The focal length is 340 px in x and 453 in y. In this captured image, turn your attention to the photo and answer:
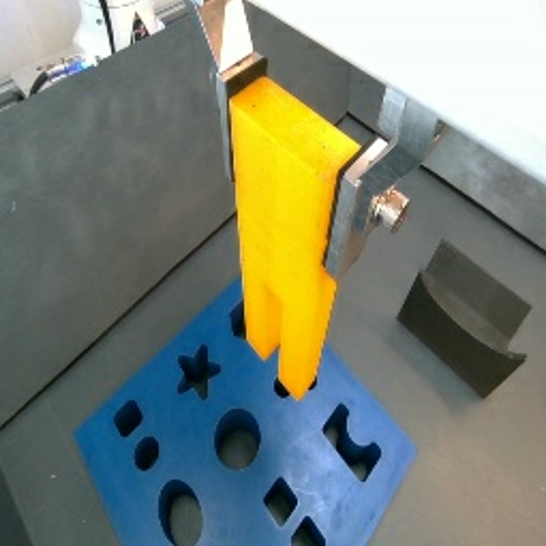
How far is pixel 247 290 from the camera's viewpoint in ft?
0.668

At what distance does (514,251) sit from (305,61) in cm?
39.7

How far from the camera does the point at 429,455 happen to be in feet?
1.179

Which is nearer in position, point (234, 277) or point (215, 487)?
point (215, 487)

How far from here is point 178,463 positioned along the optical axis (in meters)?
0.298

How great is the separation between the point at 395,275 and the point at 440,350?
3.88 inches

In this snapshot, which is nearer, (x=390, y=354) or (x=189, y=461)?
(x=189, y=461)

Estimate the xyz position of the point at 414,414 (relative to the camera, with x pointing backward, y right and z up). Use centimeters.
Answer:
(-38.0, 16.0, -12.0)

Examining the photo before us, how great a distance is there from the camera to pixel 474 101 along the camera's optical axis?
67 millimetres

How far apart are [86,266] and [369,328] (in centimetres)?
35.0

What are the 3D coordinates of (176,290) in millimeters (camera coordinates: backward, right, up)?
(-443, -128, -17)

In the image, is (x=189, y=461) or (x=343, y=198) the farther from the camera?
(x=189, y=461)

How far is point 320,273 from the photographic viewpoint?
0.146 m

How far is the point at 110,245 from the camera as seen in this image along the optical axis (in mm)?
405

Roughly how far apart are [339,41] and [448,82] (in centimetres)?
2.7

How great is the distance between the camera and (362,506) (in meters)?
0.288

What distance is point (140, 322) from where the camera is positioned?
418 mm

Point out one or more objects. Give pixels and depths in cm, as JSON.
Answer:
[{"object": "blue board", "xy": [150, 437], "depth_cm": 30.9}]
